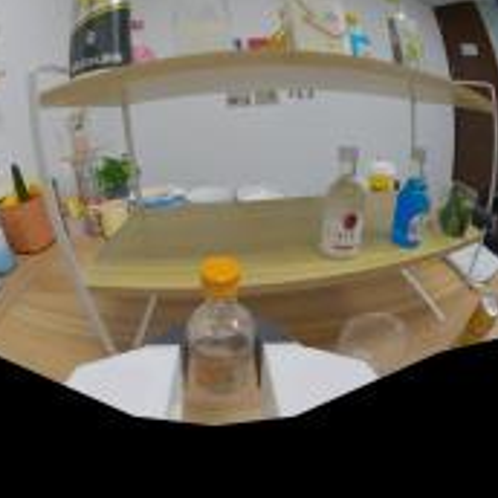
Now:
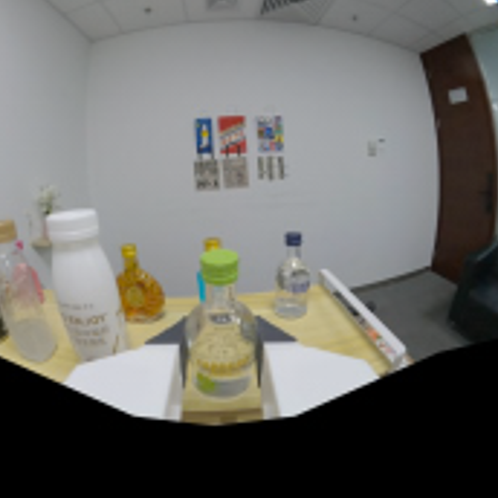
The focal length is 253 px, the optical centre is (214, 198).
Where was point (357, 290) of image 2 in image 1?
hidden
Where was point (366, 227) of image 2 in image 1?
[389, 154]
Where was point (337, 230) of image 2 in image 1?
[363, 154]
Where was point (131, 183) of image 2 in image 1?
[160, 103]
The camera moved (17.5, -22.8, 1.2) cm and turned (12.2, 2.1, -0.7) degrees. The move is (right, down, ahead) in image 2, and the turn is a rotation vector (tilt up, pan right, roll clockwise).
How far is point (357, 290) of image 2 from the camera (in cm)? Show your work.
Match in image 1: hidden, so can't triangulate
Depth by eye ≈ 204.4 cm
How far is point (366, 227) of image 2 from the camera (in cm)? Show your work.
Match in image 1: (389, 154)
Lens distortion: too large to triangulate
Depth by eye ≈ 199.3 cm
